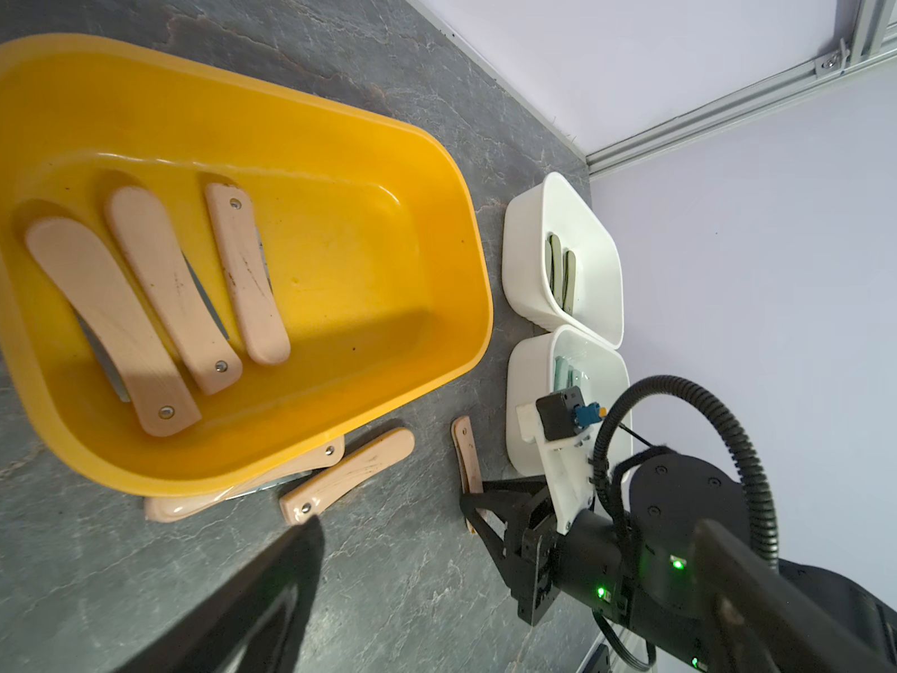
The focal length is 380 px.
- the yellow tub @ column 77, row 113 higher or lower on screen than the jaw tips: higher
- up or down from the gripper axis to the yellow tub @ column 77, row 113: up
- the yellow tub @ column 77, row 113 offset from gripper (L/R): 169 mm to the left
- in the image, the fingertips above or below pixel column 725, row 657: above
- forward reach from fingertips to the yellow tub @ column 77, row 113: 112 mm
